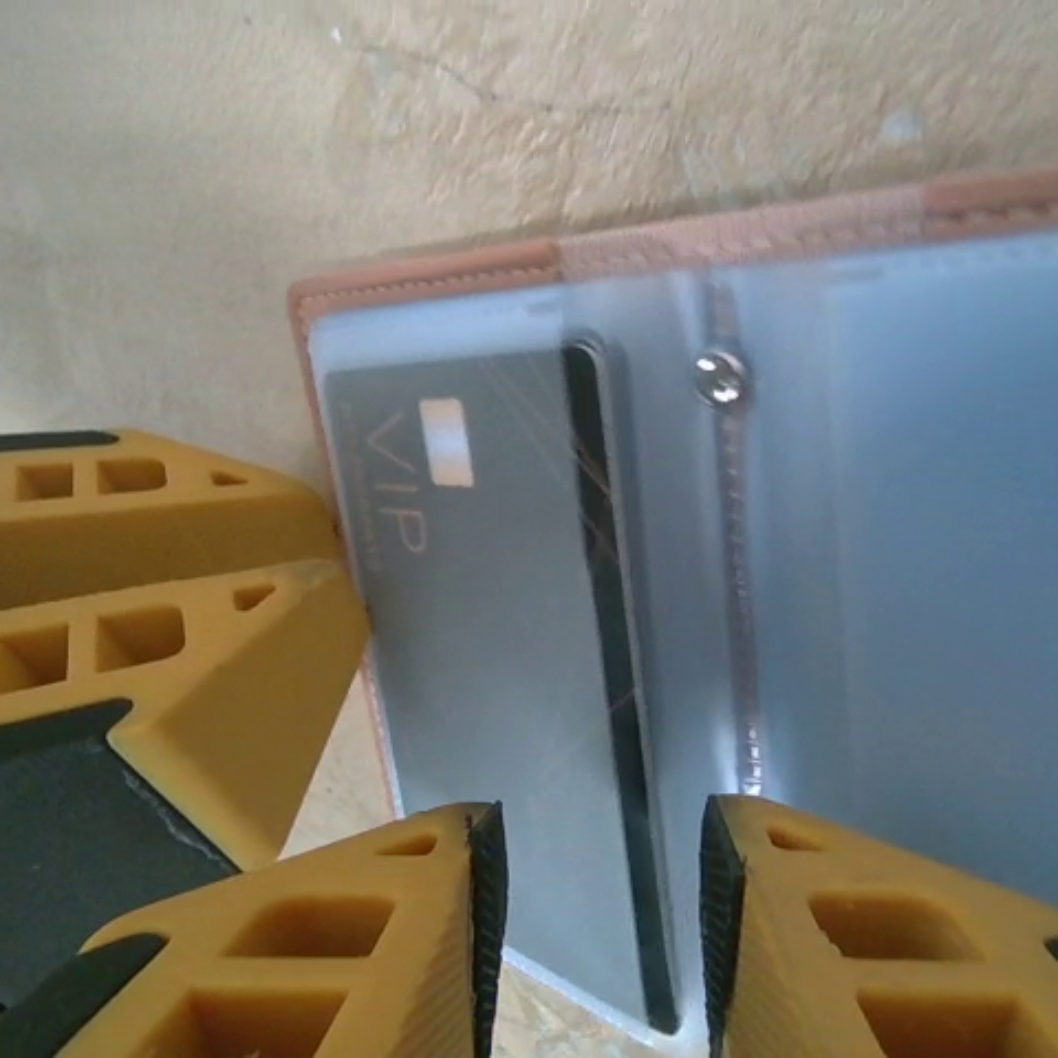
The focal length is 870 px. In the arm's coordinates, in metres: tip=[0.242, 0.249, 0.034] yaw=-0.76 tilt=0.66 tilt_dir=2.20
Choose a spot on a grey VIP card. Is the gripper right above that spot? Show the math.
Grey VIP card: at (474, 468)
Going straight down, the gripper lands at: (690, 761)
Error right in the picture ≈ -0.034 m
Error up in the picture ≈ 0.031 m
Picture right, in the arm's axes = (cos(yaw), sin(yaw)) = (cos(-0.76), sin(-0.76)) = (0.725, -0.689)
Picture up, in the arm's axes = (-sin(yaw), cos(yaw)) = (0.689, 0.725)
Move = error right × picture right + error up × picture up = -0.034 × (0.725, -0.689) + 0.031 × (0.689, 0.725) = (-0.003, 0.046) m
Target = tip + move = (0.242, 0.249) + (-0.003, 0.046) = (0.239, 0.295) m
Distance to move = √((-0.003)² + 0.046²) = 0.046 m
Lined up (within 0.02 m)? 0.046 ≥ 0.02, so no
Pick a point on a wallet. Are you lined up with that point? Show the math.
Wallet: at (880, 512)
Going straight down, the gripper lands at: (690, 761)
Error right in the picture ≈ 0.019 m
Error up in the picture ≈ 0.036 m
Picture right, in the arm's axes = (cos(yaw), sin(yaw)) = (cos(-0.76), sin(-0.76)) = (0.725, -0.689)
Picture up, in the arm's axes = (-sin(yaw), cos(yaw)) = (0.689, 0.725)
Move = error right × picture right + error up × picture up = 0.019 × (0.725, -0.689) + 0.036 × (0.689, 0.725) = (0.039, 0.013) m
Target = tip + move = (0.242, 0.249) + (0.039, 0.013) = (0.281, 0.262) m
Distance to move = √(0.039² + 0.013²) = 0.041 m
Lined up (within 0.02 m)? 0.041 ≥ 0.02, so no
